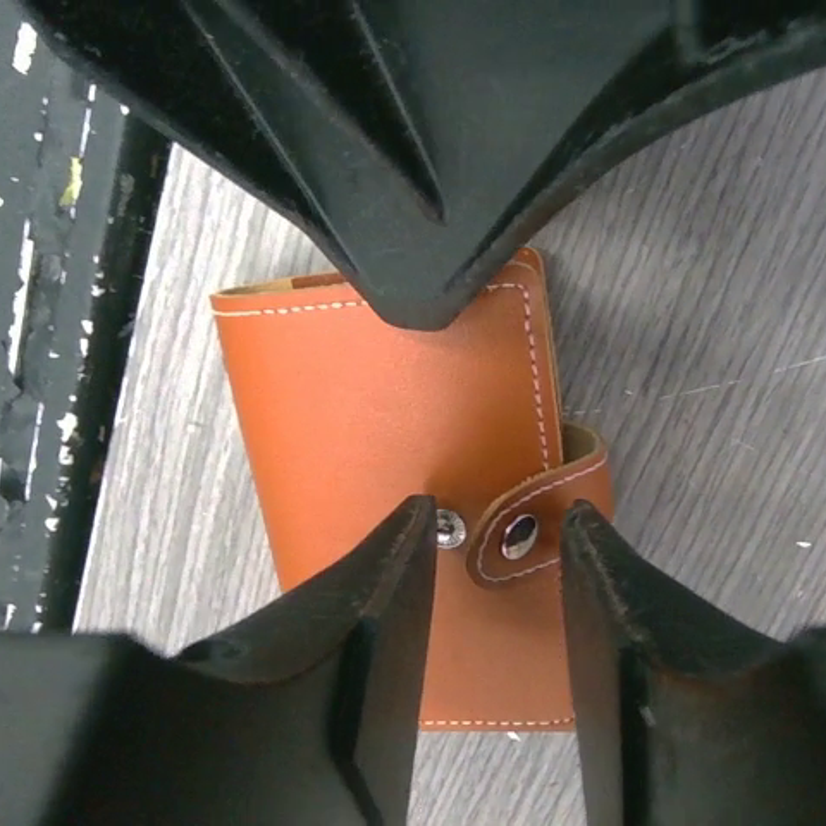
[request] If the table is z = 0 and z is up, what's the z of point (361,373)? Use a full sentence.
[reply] Point (361,373) is 3.1 centimeters above the table.
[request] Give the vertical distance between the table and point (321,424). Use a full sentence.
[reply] Relative to the table, the height of point (321,424) is 3.0 centimeters.
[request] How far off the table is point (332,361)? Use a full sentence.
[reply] Measured up from the table, point (332,361) is at 3.1 centimeters.
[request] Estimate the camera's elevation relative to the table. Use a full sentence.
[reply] The lens's height over the table is 16.9 centimeters.
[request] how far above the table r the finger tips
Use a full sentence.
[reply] The tool tip's height over the table is 3.3 centimeters.
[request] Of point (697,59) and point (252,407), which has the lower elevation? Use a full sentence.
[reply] Of point (697,59) and point (252,407), point (252,407) is lower.
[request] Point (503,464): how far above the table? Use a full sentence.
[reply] Relative to the table, the height of point (503,464) is 3.1 centimeters.
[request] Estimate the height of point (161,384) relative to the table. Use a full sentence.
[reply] Point (161,384) is 0.0 centimeters above the table.
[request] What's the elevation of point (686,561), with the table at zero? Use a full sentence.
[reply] Point (686,561) is 0.0 centimeters above the table.
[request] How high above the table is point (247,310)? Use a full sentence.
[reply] Relative to the table, the height of point (247,310) is 2.9 centimeters.
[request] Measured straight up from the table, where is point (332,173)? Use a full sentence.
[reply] Relative to the table, the height of point (332,173) is 6.7 centimeters.
